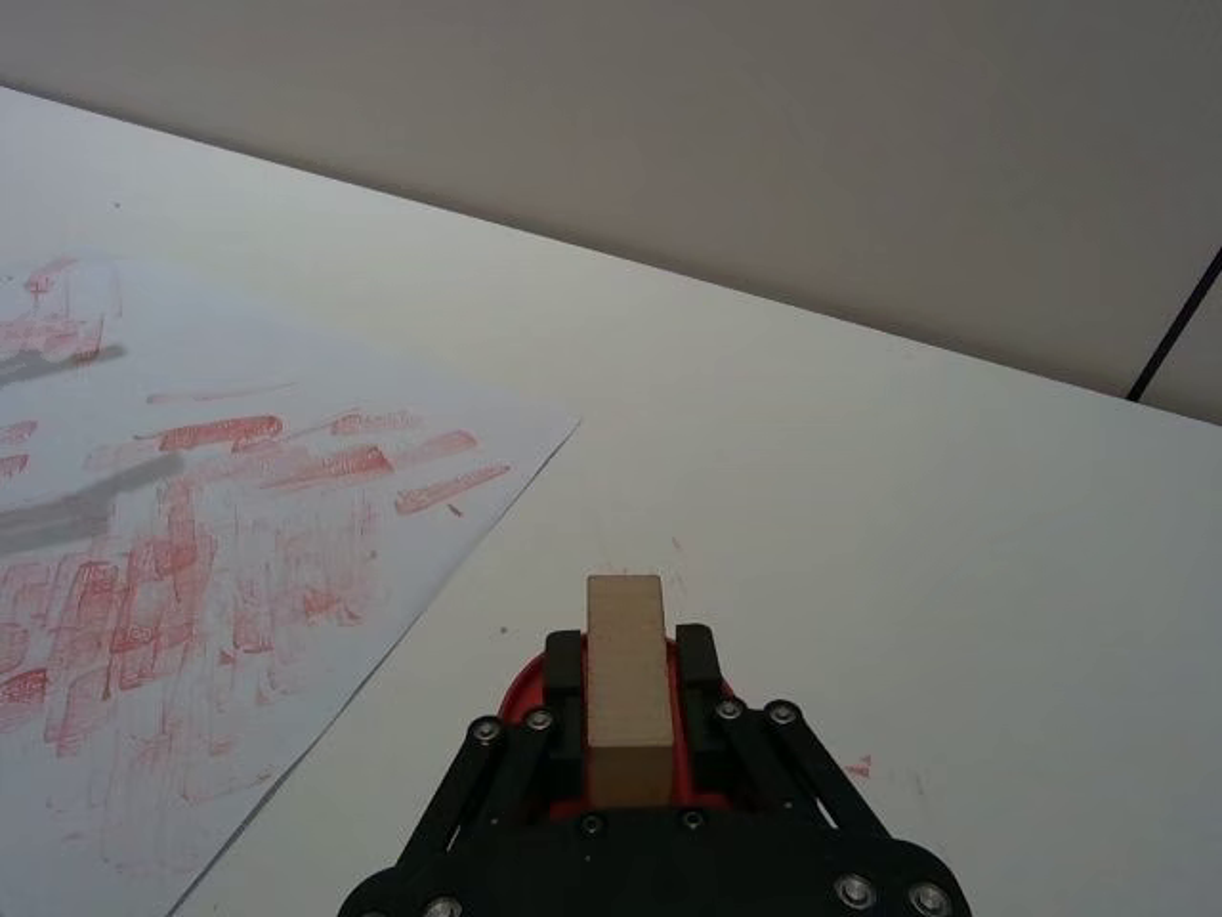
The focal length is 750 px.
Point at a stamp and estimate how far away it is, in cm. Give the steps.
Location: (627, 682)
Edge pixels: (587, 690), (669, 690)
Size in pixels = 669 - 587 = 82 px
Physical size ~ 1.6 cm
Distance = focal length * physical size / size in pixels = 750 * 1.6 / 82 = 14.6 cm
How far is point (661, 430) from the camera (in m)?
0.279
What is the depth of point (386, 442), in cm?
26.5
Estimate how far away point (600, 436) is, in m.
0.275
